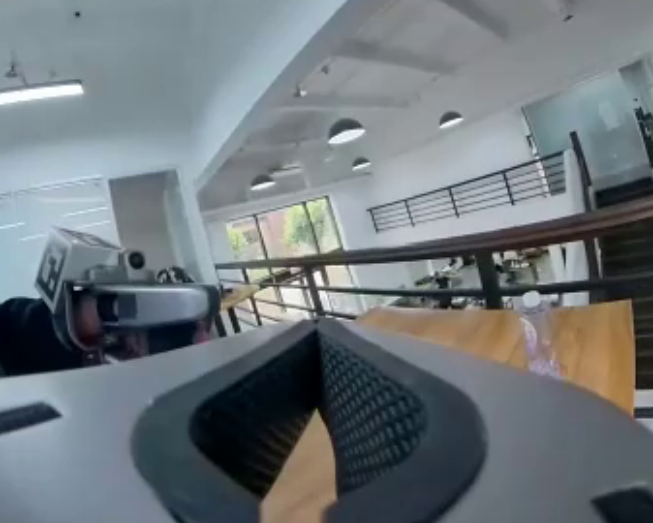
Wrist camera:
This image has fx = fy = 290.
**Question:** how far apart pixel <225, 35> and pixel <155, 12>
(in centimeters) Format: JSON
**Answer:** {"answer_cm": 80}

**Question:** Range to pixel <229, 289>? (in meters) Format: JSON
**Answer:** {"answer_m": 2.49}

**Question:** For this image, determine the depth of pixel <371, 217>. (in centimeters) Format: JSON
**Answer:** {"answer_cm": 745}

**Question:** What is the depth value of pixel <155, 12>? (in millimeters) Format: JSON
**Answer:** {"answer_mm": 1645}

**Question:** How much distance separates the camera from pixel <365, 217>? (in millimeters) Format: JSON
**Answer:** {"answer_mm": 7465}

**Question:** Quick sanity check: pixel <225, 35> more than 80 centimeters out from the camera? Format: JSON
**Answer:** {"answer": true}

